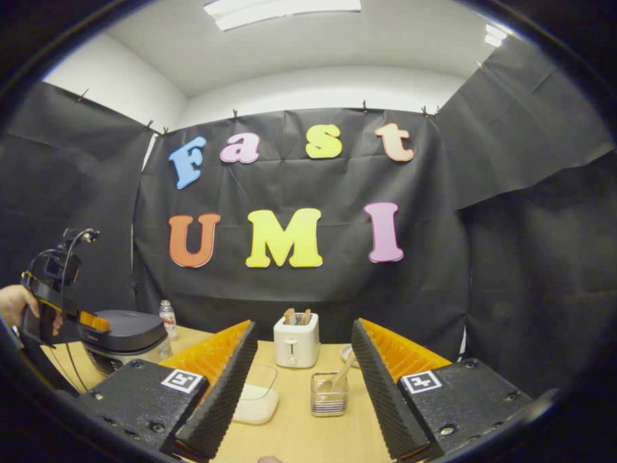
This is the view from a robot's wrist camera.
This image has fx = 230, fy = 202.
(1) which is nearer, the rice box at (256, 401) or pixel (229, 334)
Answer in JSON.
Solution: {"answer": "pixel (229, 334)"}
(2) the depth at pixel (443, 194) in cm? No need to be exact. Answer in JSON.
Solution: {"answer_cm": 95}
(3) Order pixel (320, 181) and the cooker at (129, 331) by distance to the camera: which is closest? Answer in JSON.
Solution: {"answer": "cooker at (129, 331)"}
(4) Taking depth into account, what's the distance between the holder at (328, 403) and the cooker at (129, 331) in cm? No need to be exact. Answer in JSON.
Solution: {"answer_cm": 44}
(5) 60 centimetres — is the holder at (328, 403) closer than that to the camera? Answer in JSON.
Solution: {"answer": true}
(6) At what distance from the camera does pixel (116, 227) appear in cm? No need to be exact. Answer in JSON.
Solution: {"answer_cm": 87}
